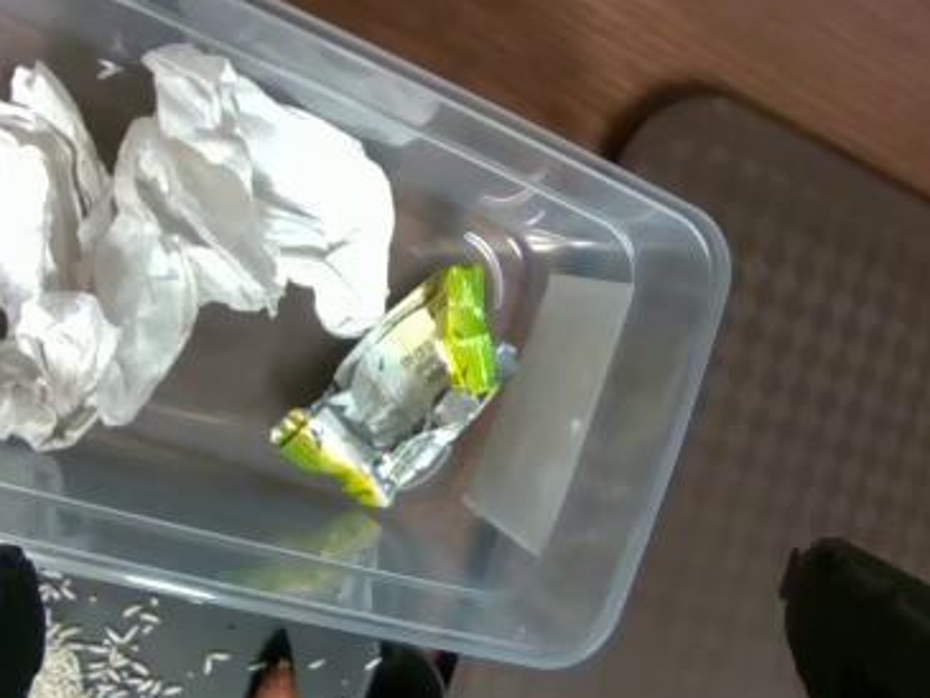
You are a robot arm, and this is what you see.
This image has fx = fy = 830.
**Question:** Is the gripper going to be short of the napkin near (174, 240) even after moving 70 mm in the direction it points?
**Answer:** yes

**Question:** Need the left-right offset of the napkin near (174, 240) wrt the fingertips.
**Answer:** left by 62 mm

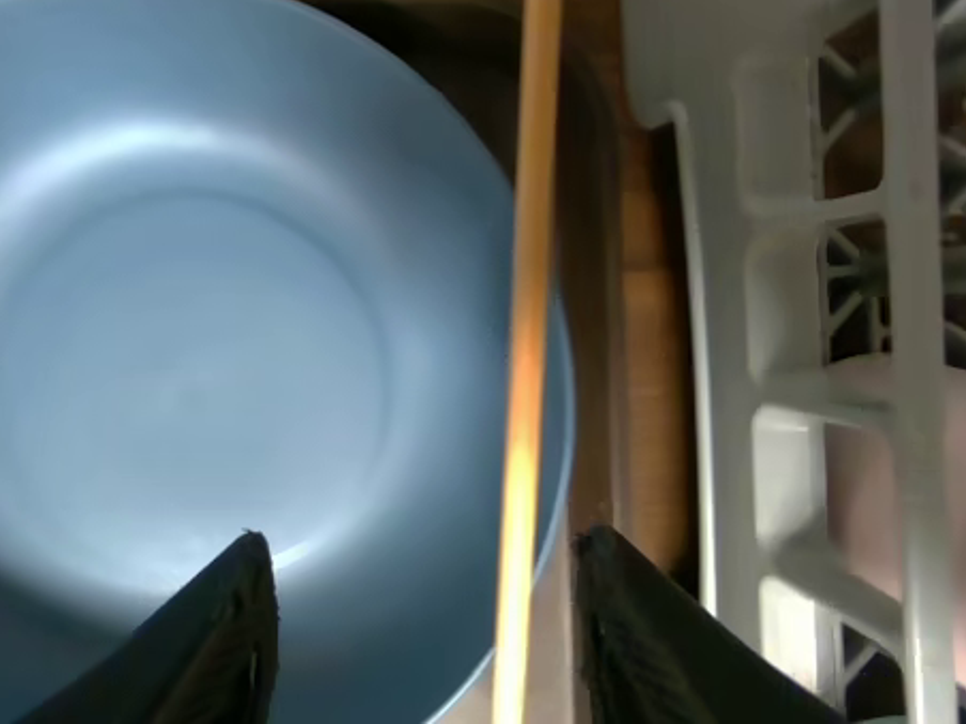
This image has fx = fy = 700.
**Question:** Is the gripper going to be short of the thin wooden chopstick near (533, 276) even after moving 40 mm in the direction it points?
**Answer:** yes

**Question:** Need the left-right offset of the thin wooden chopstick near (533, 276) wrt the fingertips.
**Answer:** right by 26 mm

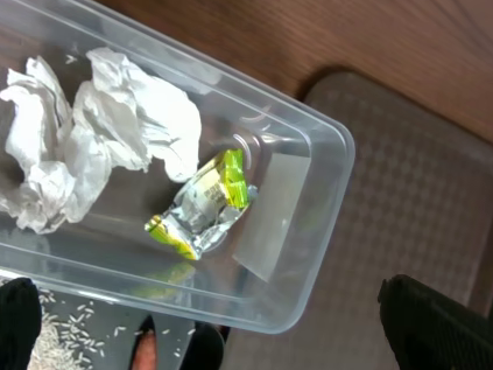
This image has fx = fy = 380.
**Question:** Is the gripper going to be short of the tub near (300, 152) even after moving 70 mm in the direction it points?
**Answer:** yes

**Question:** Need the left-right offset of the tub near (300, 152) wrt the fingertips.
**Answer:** right by 65 mm

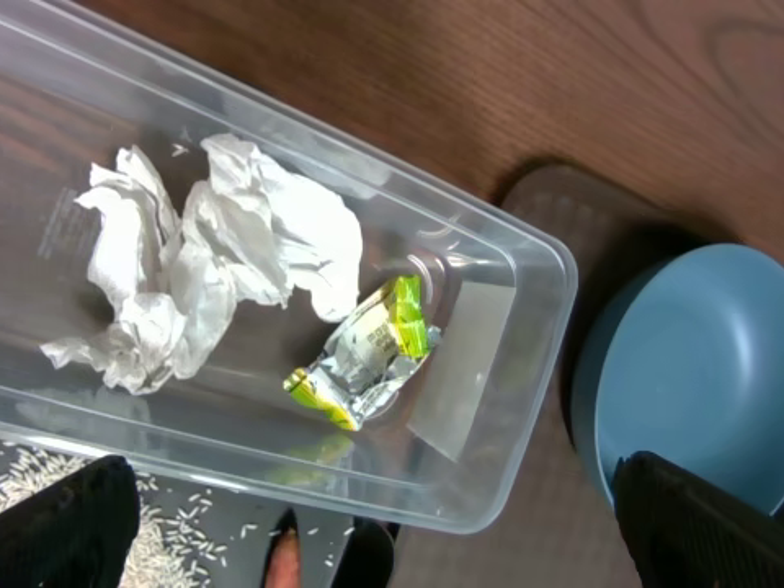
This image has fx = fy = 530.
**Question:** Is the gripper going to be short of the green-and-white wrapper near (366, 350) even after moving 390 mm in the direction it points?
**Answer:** no

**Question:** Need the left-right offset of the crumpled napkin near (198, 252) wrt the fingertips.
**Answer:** left by 72 mm

